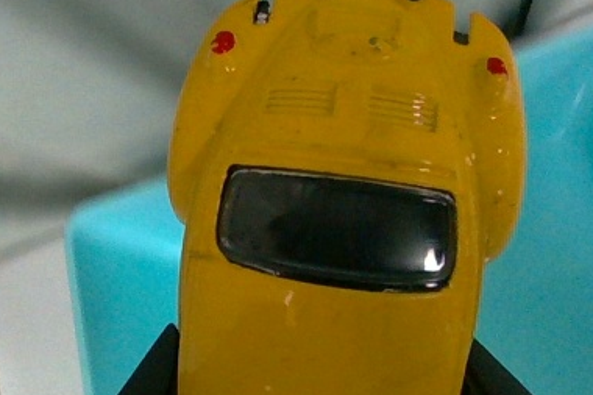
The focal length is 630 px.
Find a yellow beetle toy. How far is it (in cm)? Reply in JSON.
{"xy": [331, 331], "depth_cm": 7.1}
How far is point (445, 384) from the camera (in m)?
0.07
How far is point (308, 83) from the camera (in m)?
0.07
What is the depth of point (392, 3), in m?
0.08
